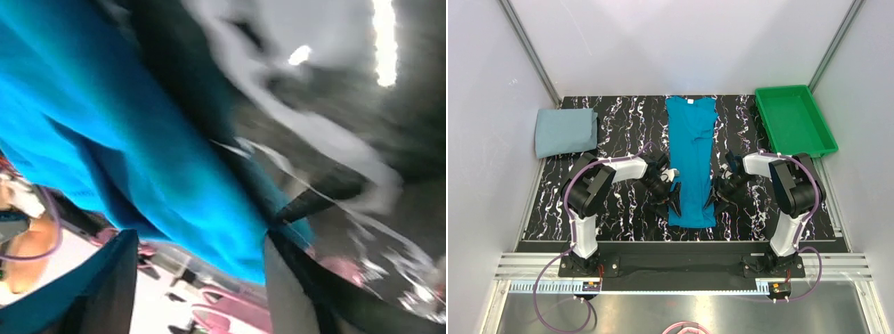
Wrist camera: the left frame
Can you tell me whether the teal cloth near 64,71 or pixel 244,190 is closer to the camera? The teal cloth near 64,71
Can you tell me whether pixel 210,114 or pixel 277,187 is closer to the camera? Pixel 210,114
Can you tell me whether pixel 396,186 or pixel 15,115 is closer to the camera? Pixel 396,186
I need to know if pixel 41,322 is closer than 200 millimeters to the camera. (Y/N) Y
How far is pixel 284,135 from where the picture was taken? 77 millimeters
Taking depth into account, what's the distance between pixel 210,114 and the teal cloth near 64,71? 28 millimeters
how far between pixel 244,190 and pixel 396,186 52 millimeters
